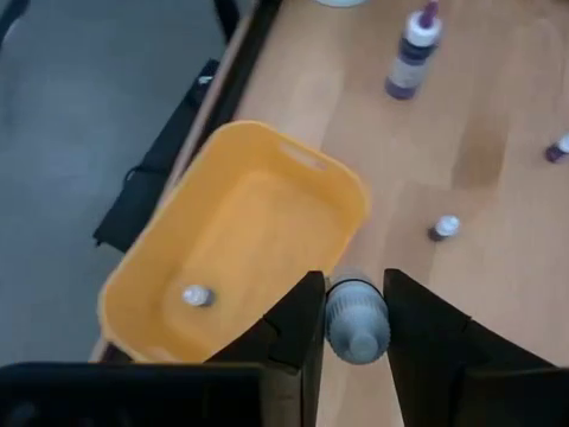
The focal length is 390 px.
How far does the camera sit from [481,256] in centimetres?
36.7

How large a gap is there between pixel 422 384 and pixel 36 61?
1764 millimetres

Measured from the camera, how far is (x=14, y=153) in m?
1.349

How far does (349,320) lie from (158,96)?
4.716ft

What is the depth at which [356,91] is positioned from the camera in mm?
427

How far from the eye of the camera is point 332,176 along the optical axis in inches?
12.93

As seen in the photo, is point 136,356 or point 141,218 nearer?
point 136,356

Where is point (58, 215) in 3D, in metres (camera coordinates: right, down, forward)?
(-0.713, 0.006, 1.277)

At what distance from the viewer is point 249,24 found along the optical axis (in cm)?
45.0

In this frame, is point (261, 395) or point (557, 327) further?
point (557, 327)

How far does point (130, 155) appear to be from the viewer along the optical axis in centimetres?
132.3

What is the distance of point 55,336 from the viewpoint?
117.2cm

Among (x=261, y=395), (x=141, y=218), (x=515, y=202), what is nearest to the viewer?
(x=261, y=395)

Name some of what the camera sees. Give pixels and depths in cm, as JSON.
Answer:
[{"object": "small grey-capped food coloring bottle", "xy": [357, 326], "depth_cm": 8.6}]

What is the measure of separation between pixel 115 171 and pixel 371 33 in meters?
1.085

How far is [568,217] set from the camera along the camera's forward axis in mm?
372

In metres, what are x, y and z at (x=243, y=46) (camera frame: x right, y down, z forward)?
(-0.046, -0.190, 0.444)

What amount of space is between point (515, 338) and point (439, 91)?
0.272 m
